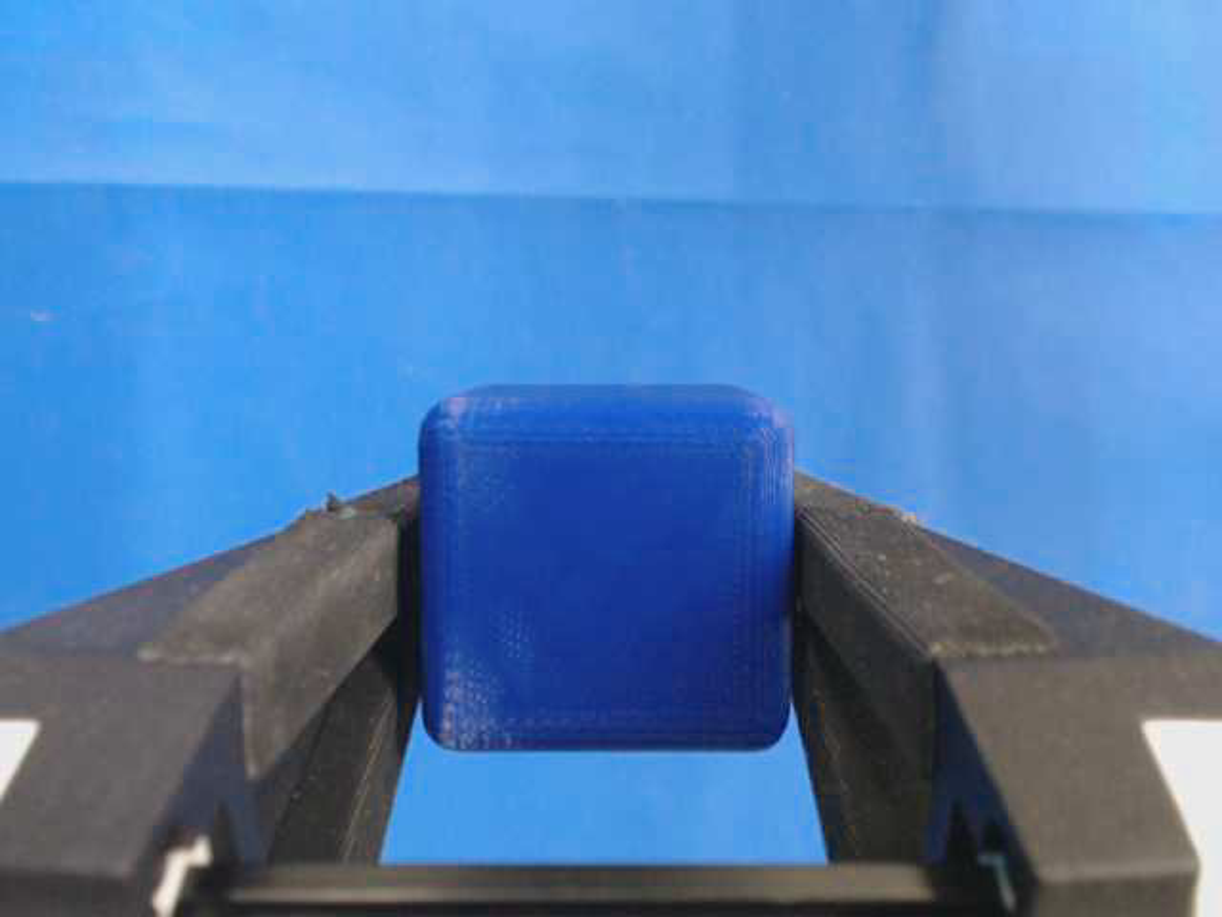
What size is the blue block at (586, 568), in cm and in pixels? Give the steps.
True size ~ 4.1 cm
Edges: (419, 568), (793, 568)
Size in the image = 793 - 419 = 374 px
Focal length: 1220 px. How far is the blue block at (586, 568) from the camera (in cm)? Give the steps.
Depth = focal length * true size / size in the image = 1220 * 4.1 / 374 = 13.4 cm
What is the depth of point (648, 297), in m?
0.346
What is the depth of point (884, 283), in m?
0.350
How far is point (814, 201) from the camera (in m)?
0.350
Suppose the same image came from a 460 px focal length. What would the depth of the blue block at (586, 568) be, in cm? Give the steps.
Depth = focal length * true size / size in the image = 460 * 4.1 / 374 = 5.0 cm
